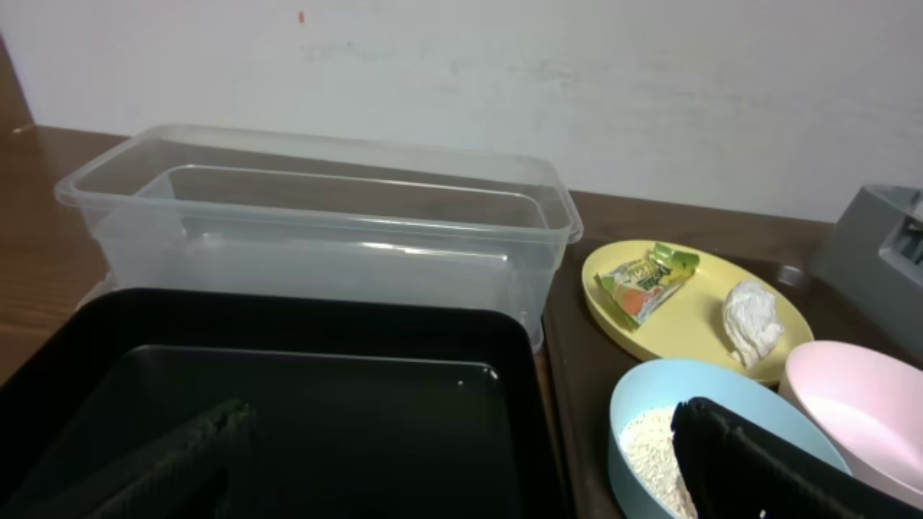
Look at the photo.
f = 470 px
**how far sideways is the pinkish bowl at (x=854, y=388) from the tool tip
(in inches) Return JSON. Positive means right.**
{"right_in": 10.3}

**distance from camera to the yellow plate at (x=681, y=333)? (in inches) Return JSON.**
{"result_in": 14.9}

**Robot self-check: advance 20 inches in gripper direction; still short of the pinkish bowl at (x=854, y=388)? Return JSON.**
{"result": false}

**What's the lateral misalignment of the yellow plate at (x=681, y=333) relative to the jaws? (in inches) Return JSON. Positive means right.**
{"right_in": 6.9}

